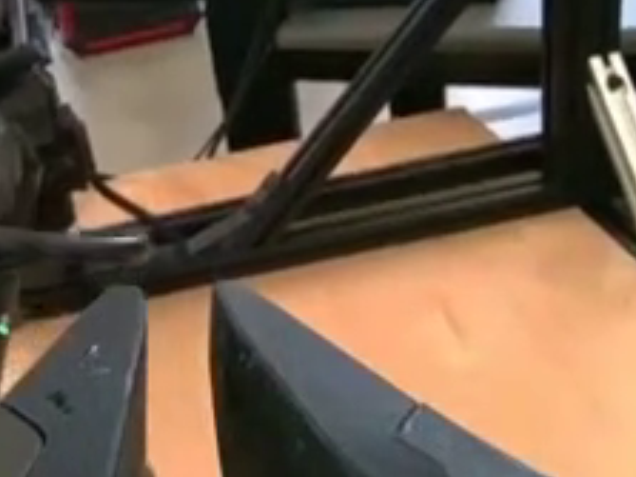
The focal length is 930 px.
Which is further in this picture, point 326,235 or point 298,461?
point 326,235

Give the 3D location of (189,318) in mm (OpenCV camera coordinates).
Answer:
(-82, 51, 585)

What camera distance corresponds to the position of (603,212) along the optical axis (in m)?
0.653

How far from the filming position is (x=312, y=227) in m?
0.638

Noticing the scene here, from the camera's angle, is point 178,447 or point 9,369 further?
point 9,369

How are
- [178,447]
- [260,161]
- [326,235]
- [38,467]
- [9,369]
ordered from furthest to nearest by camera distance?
[260,161], [326,235], [9,369], [178,447], [38,467]

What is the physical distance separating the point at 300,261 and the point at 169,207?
13.2 centimetres

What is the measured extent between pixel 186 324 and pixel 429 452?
51.7cm

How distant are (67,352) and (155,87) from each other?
294.0cm

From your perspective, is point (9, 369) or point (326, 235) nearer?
point (9, 369)

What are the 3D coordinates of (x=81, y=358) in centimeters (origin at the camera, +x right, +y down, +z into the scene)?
(-2.2, 1.1, 8.3)

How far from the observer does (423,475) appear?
0.223ft

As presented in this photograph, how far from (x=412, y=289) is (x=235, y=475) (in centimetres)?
50.7

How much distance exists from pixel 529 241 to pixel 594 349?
0.107 meters

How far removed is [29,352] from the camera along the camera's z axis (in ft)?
1.849

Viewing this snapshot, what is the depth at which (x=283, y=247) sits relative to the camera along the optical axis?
2.041ft

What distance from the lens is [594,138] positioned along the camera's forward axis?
2.087 feet

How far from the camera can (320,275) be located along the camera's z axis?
24.23 inches

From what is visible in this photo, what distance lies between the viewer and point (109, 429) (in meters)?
0.071

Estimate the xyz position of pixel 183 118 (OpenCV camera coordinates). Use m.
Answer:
(-0.397, -0.351, 2.702)

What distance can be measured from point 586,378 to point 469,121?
30.1 cm

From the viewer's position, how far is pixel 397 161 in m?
0.697

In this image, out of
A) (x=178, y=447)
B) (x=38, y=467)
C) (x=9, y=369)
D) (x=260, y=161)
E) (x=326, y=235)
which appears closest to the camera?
(x=38, y=467)
